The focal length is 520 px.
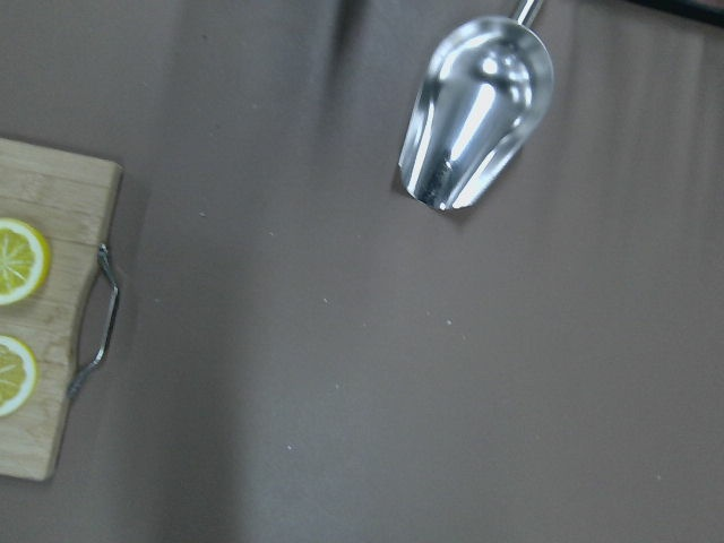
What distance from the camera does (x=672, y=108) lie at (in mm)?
454

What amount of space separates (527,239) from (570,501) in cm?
22.0

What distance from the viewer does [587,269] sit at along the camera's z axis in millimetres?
440

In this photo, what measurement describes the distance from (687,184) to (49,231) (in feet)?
1.697

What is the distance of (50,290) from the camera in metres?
0.380

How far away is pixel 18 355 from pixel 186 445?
0.444 ft

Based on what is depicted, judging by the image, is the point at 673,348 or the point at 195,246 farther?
the point at 673,348

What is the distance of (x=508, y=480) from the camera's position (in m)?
0.427

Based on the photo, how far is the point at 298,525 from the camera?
0.408m

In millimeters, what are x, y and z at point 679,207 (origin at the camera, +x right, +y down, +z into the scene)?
(273, -54, 451)

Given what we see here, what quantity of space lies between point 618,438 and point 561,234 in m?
0.177

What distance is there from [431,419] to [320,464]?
9.5 centimetres

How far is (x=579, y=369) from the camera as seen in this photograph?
0.436 meters

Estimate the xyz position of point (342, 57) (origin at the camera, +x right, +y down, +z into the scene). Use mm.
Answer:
(-17, -173, 426)

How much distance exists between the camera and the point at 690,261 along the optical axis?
0.450 meters

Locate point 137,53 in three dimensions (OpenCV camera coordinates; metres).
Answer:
(-0.177, -0.170, 0.410)

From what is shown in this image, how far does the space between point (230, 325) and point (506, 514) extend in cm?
27.0

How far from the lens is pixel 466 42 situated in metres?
0.406

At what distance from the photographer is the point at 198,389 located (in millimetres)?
404

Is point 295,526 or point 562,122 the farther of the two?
point 562,122

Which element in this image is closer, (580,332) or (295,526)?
(295,526)
